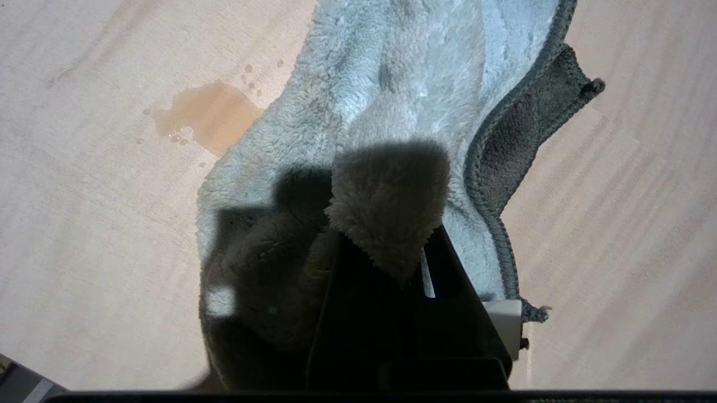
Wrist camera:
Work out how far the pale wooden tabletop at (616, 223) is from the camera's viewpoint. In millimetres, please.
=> approx. 150 millimetres
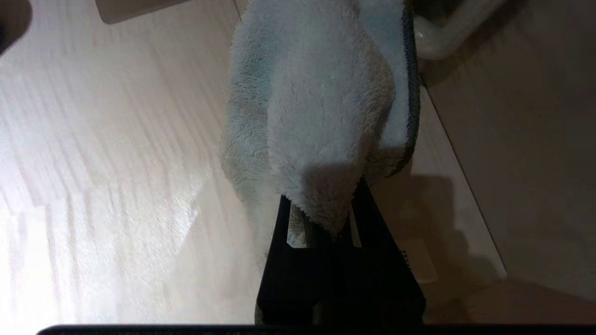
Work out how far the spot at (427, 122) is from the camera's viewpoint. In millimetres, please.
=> approx. 286 millimetres
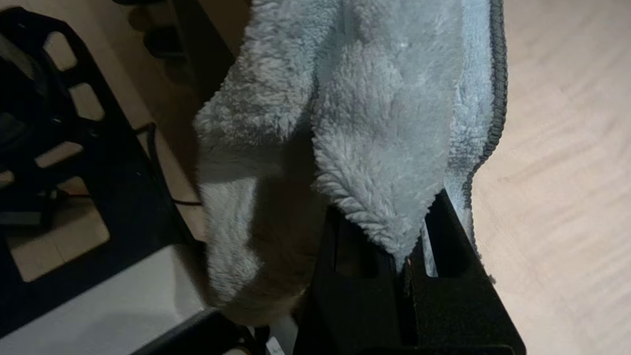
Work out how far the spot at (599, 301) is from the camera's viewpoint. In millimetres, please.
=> approx. 299 millimetres
